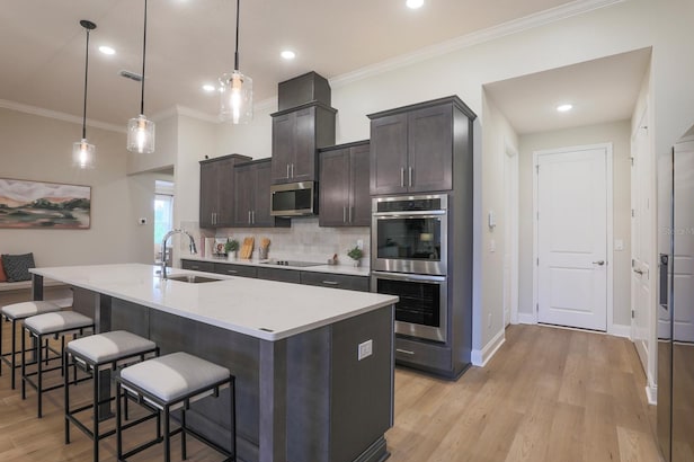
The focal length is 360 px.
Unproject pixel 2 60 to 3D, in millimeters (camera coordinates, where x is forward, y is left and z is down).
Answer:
(4035, 3876, -1921)

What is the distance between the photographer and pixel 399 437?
2.23 meters

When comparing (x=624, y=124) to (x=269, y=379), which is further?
(x=624, y=124)

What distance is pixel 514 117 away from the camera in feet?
14.4

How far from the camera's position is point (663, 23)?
2.70 metres

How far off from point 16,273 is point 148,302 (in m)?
4.90

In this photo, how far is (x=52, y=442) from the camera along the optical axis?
7.07 feet

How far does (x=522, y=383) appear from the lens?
3071 millimetres

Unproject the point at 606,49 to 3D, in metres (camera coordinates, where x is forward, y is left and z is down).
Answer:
(2.90, -2.05, -1.44)

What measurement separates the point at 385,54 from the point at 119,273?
130 inches

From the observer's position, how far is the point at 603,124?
179 inches

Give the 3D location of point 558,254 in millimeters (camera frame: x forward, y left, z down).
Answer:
(4846, -2793, 306)

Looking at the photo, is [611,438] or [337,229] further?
[337,229]

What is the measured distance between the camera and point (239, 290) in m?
2.25

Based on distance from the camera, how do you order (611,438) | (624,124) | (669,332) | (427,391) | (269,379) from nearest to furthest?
1. (269,379)
2. (669,332)
3. (611,438)
4. (427,391)
5. (624,124)

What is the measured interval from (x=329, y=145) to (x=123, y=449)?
3417mm

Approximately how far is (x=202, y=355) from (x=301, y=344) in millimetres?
787

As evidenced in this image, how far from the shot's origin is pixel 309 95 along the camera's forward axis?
437 cm

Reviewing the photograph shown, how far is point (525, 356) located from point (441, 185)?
6.72 ft

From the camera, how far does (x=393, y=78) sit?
4031 millimetres

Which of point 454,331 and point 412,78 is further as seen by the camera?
point 412,78

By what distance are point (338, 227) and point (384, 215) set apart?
106cm

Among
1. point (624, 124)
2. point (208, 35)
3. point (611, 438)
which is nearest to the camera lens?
point (611, 438)
